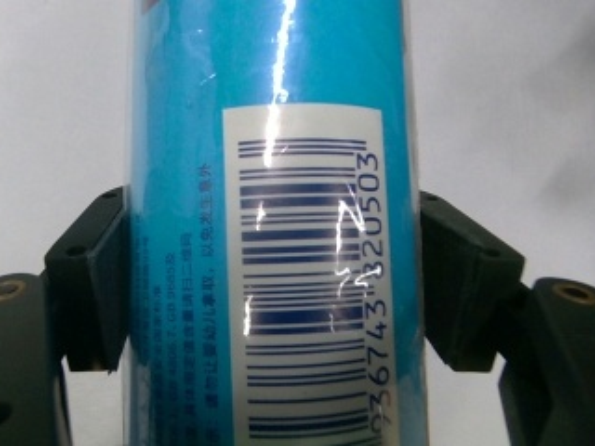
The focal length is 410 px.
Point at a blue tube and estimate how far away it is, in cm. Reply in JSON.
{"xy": [274, 223], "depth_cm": 6.8}
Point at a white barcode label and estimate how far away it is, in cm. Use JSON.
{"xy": [305, 279], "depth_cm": 6.7}
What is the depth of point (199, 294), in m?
0.07
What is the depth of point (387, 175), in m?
0.07
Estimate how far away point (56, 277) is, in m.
0.07
